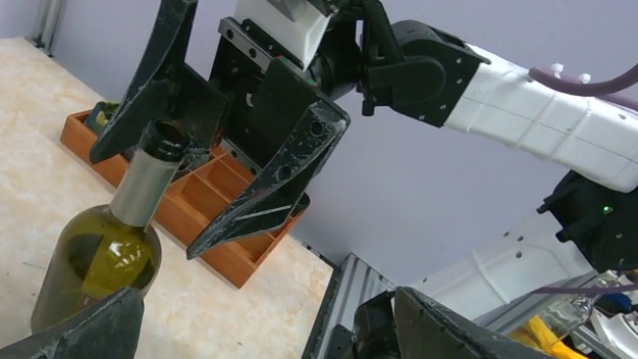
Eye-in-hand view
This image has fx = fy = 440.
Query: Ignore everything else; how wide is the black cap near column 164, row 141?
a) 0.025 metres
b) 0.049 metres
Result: a
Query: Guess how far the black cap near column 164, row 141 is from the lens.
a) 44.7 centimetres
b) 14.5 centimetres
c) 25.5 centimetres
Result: c
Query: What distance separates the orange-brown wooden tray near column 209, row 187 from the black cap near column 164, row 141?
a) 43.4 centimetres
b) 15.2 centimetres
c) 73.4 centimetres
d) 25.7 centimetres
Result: a
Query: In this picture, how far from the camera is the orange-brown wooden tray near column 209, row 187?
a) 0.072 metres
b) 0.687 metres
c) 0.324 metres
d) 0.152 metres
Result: b
